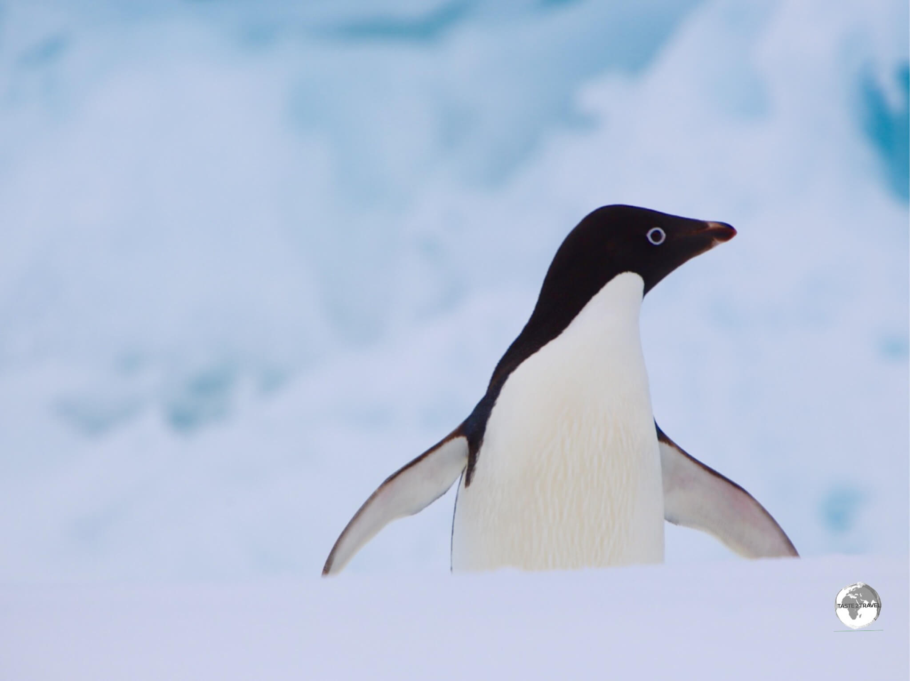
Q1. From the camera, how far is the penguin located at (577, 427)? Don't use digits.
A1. one hundred twelve centimetres

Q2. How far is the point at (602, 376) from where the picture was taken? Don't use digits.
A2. one hundred thirteen centimetres

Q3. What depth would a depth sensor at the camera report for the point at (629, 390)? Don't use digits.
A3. one hundred fourteen centimetres

